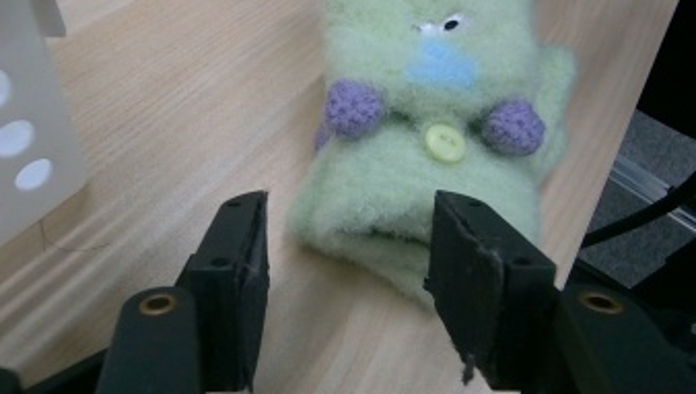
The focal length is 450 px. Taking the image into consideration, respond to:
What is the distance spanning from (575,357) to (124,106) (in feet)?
0.47

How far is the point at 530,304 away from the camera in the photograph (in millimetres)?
72

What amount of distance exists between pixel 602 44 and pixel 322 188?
0.20 meters

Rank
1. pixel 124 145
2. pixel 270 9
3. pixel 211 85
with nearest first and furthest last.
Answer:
pixel 124 145 < pixel 211 85 < pixel 270 9

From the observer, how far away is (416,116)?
13.0cm

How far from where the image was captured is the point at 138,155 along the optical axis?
0.14 metres

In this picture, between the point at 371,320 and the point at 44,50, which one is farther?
the point at 371,320

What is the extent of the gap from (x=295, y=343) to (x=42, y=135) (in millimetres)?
82

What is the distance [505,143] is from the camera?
128 mm

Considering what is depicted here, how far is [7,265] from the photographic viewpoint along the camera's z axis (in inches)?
4.36

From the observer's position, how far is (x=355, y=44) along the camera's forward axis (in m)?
0.14

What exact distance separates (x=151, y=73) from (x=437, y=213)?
11.7 centimetres

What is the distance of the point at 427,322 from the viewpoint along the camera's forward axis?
13.7cm

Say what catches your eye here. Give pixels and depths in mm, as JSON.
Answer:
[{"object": "toy", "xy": [435, 122], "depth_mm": 130}]

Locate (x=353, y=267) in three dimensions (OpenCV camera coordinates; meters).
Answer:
(0.001, 0.022, 0.139)

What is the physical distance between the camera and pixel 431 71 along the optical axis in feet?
0.43

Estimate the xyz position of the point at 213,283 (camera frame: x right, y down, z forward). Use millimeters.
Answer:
(-21, 14, 69)

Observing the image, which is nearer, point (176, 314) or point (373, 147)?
point (176, 314)
